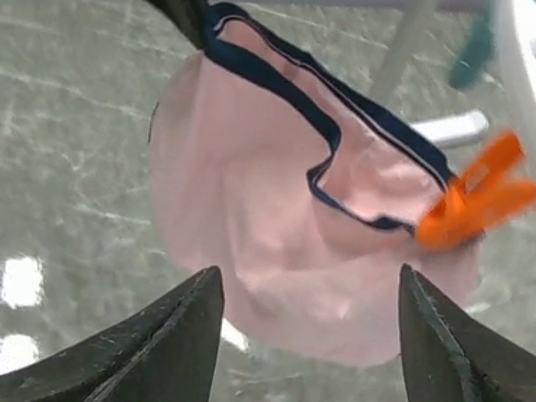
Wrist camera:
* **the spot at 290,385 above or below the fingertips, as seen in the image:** below
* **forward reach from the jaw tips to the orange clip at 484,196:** 7.1 cm
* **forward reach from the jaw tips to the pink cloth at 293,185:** 13.5 cm
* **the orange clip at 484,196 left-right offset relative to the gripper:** right by 6.9 cm
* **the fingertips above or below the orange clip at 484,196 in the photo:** below
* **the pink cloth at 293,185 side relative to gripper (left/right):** left
